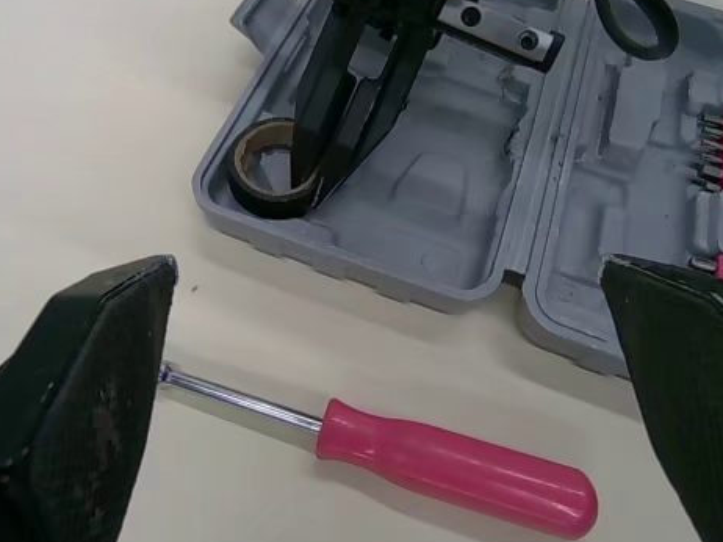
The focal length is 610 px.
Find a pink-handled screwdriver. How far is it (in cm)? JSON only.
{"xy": [465, 472], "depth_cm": 18.3}
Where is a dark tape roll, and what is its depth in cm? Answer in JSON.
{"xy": [269, 135], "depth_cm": 24.4}
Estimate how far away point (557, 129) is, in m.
0.25
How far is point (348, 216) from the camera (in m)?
0.24
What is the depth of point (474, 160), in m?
0.25
